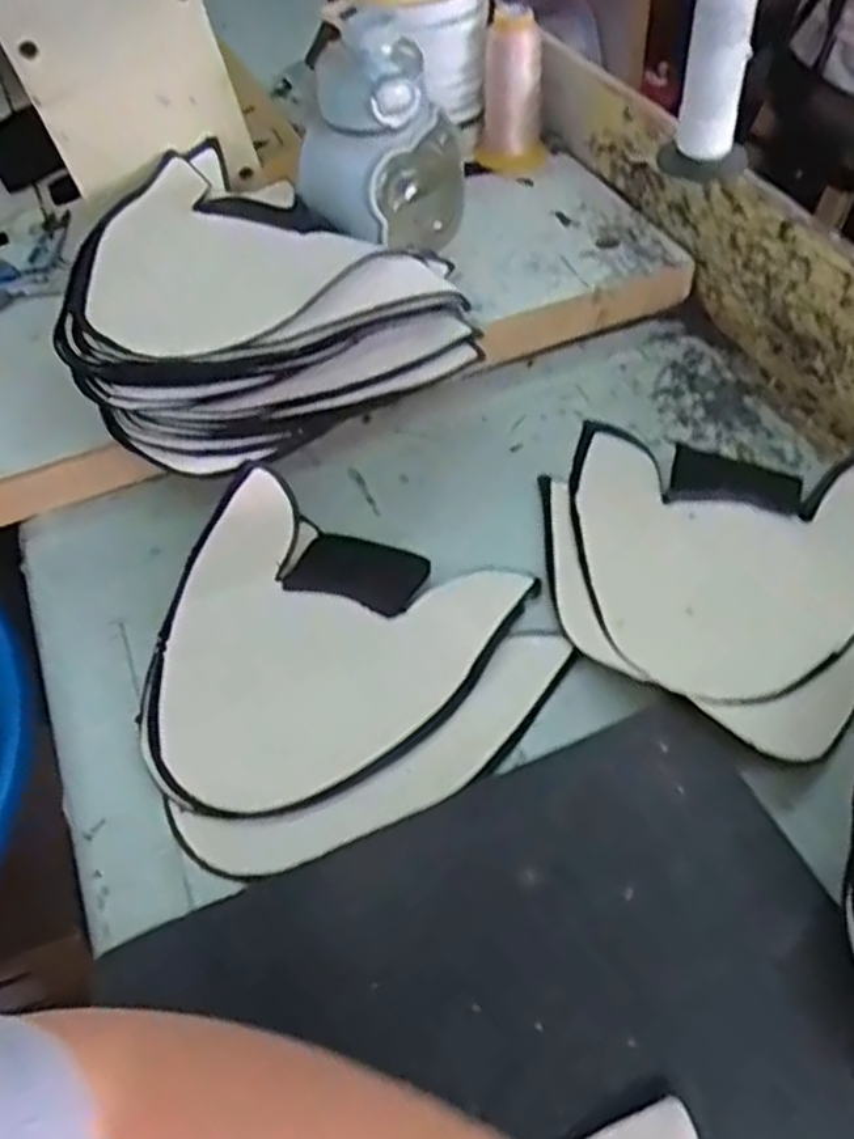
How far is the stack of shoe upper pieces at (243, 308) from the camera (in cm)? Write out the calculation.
Endpoints: (107, 427), (448, 265)
Physical size ≈ 25.4 cm
Size in the image = √((448 - 107)² + (427 - 265)²) = 378 px
Focal length ≈ 910 px
Distance = focal length · physical size / size in the image = 910 · 25.4 / 378 = 61.1 cm
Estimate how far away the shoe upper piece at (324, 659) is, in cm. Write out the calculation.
Endpoints: (288, 487), (165, 793)
Physical size ≈ 18.1 cm
Size in the image = √((288 - 165)² + (793 - 487)²) = 330 px
Distance = focal length · physical size / size in the image = 910 · 18.1 / 330 = 49.9 cm
